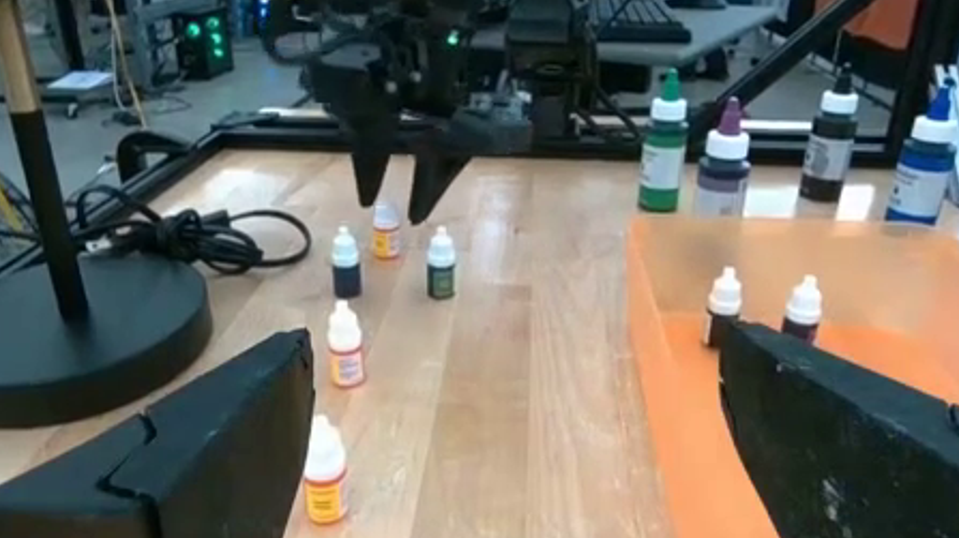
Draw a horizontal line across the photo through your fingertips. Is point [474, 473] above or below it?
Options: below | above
below
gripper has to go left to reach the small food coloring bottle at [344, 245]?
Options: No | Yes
Yes
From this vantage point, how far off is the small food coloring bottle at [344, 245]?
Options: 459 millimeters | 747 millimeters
459 millimeters
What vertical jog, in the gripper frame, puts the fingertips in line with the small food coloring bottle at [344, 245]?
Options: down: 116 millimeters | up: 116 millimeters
down: 116 millimeters
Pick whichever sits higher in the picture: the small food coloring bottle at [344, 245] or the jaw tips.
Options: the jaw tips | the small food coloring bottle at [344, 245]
the small food coloring bottle at [344, 245]
